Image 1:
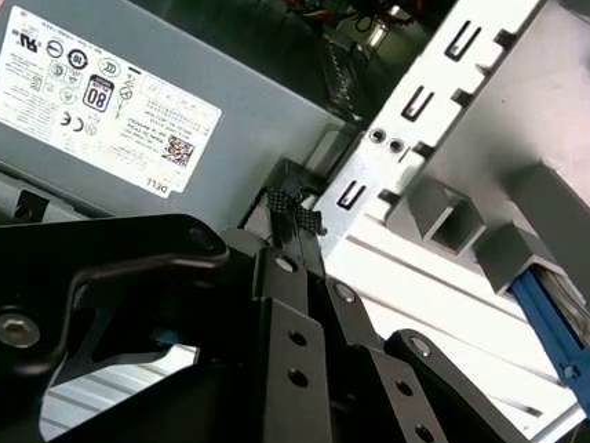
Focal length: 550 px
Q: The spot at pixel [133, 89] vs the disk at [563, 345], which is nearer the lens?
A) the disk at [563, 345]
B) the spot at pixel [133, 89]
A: B)
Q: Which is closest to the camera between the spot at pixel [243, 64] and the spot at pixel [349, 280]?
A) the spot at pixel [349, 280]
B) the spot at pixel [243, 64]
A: B)
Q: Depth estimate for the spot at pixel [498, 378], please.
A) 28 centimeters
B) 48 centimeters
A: B)
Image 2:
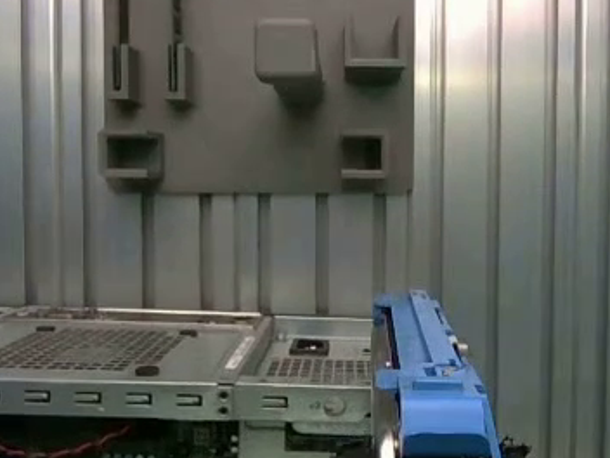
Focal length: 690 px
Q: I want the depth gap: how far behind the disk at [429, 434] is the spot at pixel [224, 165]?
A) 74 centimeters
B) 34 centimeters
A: B)
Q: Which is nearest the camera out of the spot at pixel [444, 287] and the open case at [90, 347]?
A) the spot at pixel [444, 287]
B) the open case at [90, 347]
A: B)
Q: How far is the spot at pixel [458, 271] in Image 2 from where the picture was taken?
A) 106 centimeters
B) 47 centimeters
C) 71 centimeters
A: B)
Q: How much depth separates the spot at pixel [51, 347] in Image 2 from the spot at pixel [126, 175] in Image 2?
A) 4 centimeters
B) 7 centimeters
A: B)
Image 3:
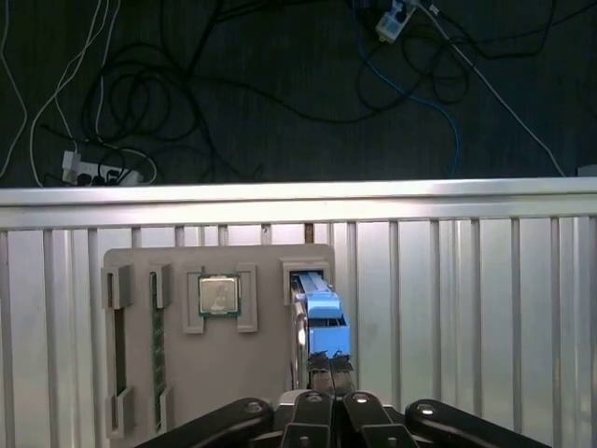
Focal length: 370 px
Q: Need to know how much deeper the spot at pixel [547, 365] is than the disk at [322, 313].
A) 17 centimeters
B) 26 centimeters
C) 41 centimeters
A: A)
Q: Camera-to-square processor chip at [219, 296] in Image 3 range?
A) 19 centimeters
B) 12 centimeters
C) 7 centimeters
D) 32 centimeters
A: D)
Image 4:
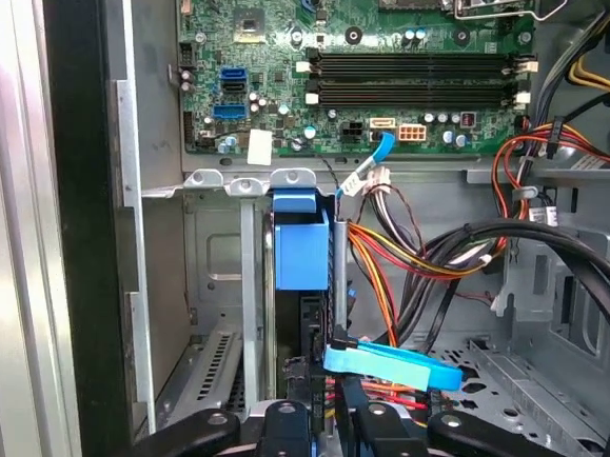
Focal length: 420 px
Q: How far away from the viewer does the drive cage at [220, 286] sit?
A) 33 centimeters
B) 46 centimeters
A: A)
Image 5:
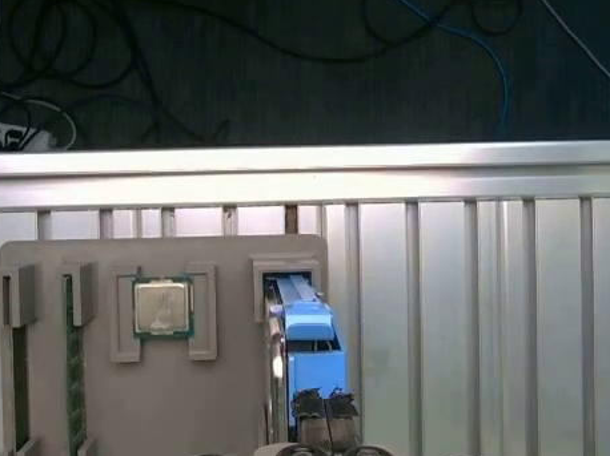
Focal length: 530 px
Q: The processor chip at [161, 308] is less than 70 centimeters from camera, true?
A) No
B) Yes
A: B)
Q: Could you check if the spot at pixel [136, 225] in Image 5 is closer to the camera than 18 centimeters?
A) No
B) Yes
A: A)
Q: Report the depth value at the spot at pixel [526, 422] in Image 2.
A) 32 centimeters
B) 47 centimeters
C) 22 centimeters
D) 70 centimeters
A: B)
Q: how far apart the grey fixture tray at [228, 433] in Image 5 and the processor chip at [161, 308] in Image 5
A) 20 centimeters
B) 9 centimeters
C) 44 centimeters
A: B)
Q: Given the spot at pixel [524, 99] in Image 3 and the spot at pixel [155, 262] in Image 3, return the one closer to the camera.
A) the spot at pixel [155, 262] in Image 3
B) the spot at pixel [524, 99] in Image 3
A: A)
